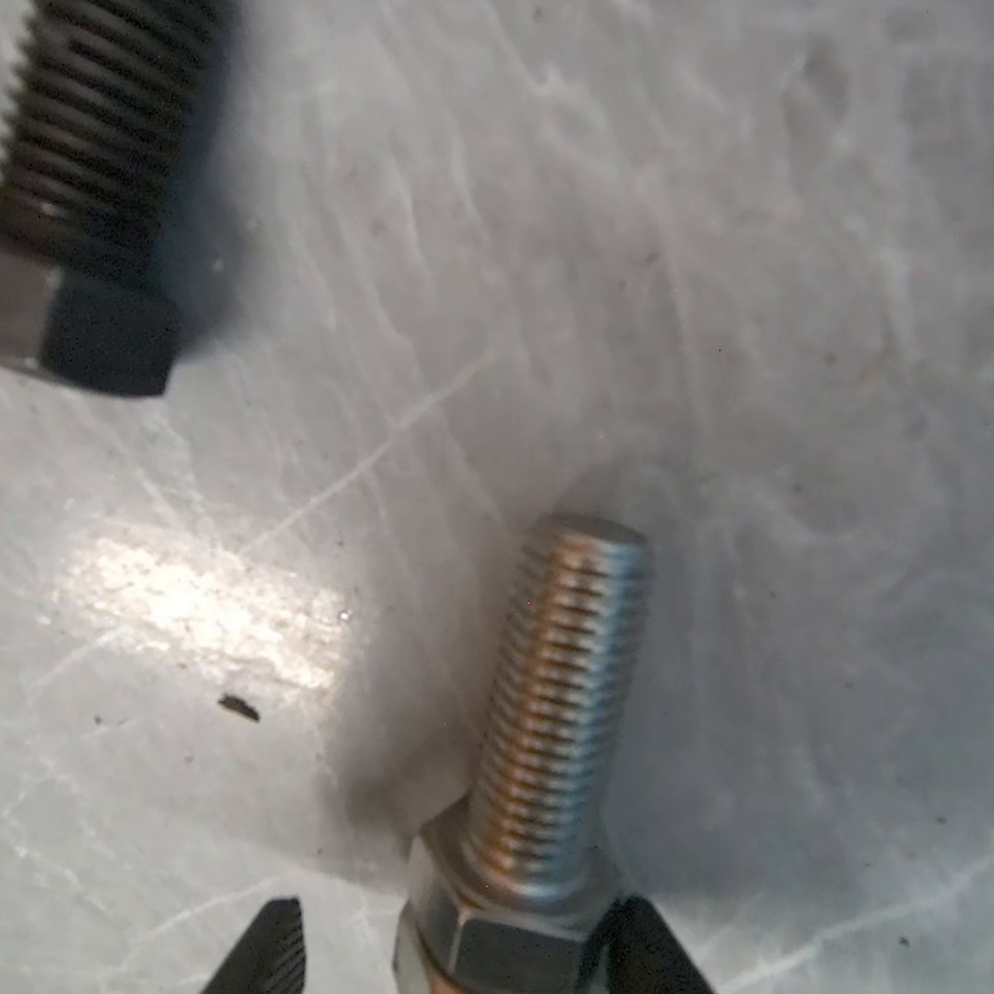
Q1. Which direction, right or left, gets the silver nut @ (509, 947) over to the black screw @ (28, 285)?
A1. left

Q2. If the goal is alignment with the long silver screw @ (584, 564), is the correct sideways move for the gripper right or left?
A2. right

Q3. With respect to the picture, does the black screw @ (28, 285) head down or up to reach the long silver screw @ (584, 564)?
A3. down

Q4. On screen, is the black screw @ (28, 285) positioned down or up compared with the silver nut @ (509, 947)?
A4. up

